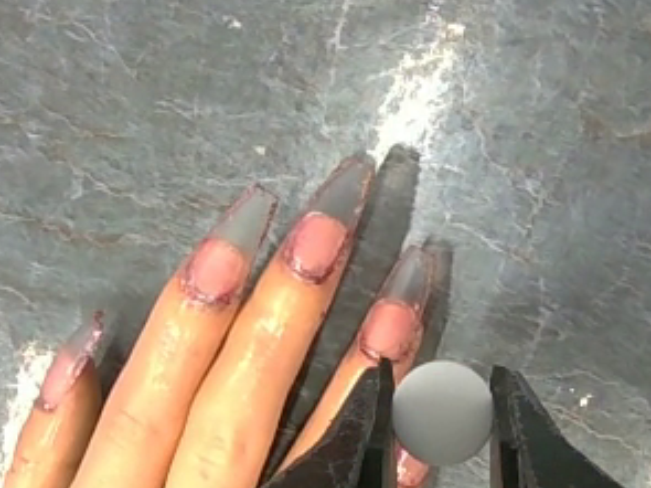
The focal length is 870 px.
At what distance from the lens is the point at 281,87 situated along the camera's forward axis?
0.18m

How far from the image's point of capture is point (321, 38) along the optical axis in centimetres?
17.3

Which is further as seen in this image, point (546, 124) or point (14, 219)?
point (14, 219)

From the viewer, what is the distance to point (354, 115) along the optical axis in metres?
0.17

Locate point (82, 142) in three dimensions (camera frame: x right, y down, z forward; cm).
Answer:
(-5.3, -2.3, 20.4)

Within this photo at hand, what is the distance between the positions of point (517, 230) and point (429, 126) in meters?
0.03

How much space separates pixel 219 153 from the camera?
18.9 cm

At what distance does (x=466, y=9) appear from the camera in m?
0.16

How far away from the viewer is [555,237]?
6.34 inches

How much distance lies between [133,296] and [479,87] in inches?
3.76

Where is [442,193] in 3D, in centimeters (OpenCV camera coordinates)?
(2.3, -1.0, 16.9)

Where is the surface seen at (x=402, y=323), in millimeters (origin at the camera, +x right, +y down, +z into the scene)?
(15, 15, 168)

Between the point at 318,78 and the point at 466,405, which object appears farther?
the point at 318,78

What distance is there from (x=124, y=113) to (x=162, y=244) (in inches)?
1.16

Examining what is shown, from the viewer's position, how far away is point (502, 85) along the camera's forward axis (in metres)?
0.16

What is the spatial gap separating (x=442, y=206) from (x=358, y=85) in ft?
0.10

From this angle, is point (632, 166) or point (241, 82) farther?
point (241, 82)

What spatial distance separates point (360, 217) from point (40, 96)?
0.265ft

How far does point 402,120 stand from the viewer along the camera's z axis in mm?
169

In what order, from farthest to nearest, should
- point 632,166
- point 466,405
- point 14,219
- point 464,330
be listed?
point 14,219, point 464,330, point 632,166, point 466,405

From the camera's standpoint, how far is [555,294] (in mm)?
163

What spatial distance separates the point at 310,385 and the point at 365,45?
0.07 m

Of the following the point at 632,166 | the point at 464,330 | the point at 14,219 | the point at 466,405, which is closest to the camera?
the point at 466,405
